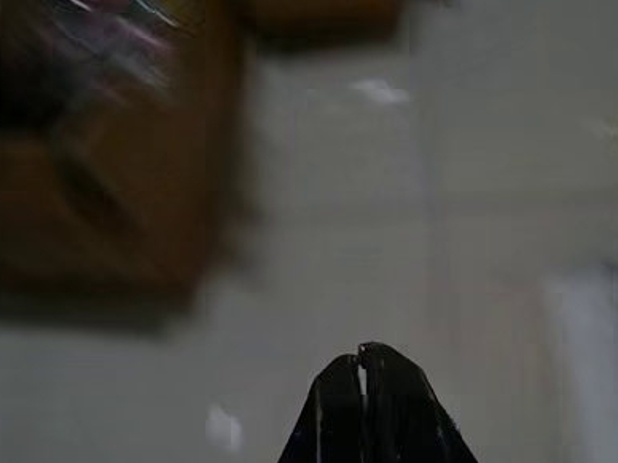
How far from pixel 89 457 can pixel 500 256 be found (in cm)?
62.0

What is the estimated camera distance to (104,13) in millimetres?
666

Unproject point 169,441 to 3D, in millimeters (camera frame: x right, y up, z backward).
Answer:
(-185, -279, -839)

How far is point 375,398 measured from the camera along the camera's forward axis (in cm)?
8.7

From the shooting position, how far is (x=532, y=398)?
0.784 meters

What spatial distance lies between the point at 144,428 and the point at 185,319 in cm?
16.4

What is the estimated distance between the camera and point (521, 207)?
905 mm

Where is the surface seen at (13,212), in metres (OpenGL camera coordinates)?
(-0.363, 0.023, -0.788)

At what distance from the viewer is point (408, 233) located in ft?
3.031

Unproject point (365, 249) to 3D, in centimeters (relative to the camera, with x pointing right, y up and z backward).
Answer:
(8.2, -2.5, -92.5)

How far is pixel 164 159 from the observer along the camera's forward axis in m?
0.832

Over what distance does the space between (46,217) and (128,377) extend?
0.858 ft

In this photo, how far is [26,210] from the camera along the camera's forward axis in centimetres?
78.1

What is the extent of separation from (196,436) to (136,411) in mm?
98

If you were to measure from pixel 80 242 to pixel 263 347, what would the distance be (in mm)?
278

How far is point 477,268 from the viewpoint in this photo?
87.4cm

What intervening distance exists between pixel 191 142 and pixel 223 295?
0.736 feet

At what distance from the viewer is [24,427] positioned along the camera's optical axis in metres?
0.892
